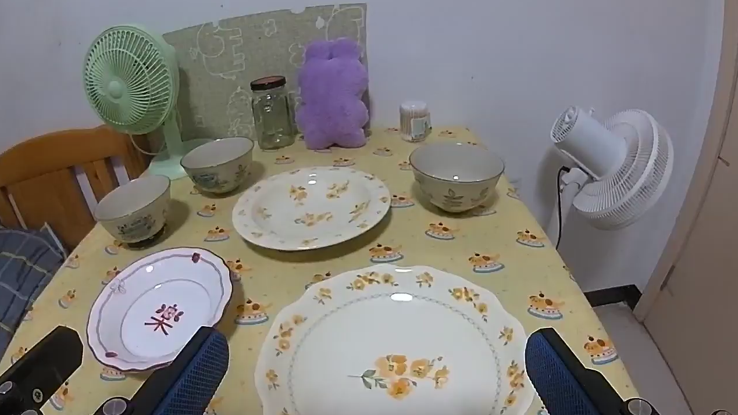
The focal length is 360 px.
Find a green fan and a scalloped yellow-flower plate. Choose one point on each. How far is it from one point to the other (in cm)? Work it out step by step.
Green fan: pixel (131, 67), depth ≈ 44.4 cm
Scalloped yellow-flower plate: pixel (312, 206), depth ≈ 49.6 cm
Difference in the image plane ≈ 39.0 cm
Depth difference = 49.6 - 44.4 = 5.2 cm
Distance = √(difference in the image plane² + depth difference²) = √(39.0² + 5.2²) = 39.3 cm
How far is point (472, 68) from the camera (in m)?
0.704
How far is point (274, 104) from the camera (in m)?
0.641
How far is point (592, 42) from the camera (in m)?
0.655
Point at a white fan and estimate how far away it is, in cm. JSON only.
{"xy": [622, 154], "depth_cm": 60.2}
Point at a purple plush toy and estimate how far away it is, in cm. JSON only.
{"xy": [331, 75], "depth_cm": 62.3}
